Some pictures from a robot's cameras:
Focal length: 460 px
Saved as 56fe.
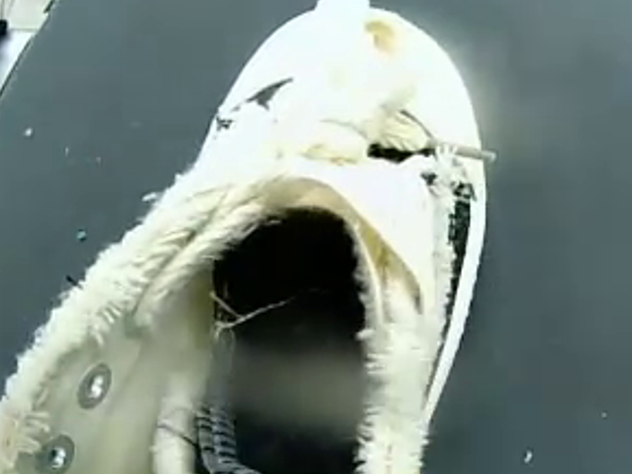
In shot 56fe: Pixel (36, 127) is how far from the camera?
186 millimetres
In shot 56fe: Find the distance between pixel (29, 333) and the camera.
168 millimetres
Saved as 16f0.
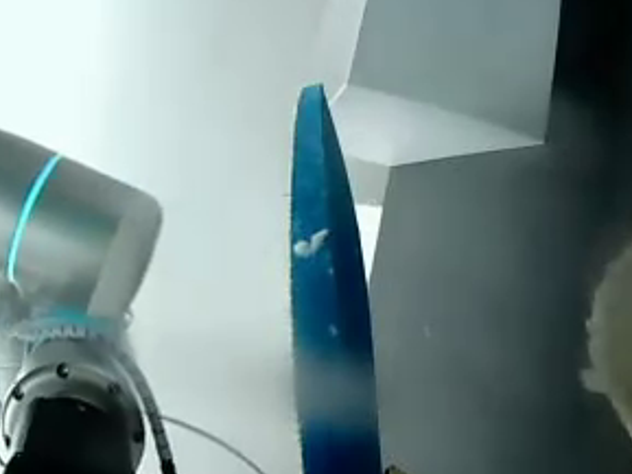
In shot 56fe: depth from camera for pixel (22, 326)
169 millimetres
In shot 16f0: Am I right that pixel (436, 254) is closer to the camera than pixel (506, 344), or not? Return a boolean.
false
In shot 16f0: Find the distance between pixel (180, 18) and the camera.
1340 millimetres
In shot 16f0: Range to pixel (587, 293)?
221 millimetres
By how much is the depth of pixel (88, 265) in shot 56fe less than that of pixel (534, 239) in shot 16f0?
112 millimetres
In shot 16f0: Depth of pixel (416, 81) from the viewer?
276 millimetres
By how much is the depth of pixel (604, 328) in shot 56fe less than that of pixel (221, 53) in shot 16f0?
1206 millimetres
